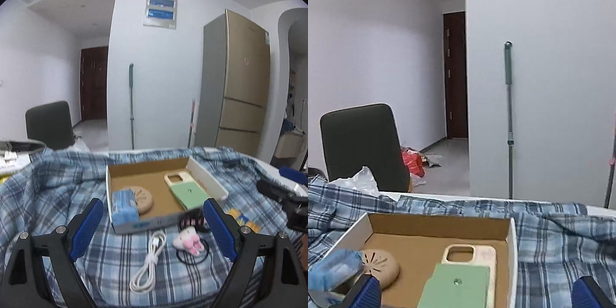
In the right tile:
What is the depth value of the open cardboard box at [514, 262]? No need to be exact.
27 centimeters
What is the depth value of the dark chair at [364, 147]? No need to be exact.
114 centimeters
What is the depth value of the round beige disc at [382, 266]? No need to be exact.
31 centimeters
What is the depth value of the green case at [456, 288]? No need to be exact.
26 centimeters
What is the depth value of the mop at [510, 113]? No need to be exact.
141 centimeters
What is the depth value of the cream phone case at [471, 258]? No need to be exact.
34 centimeters
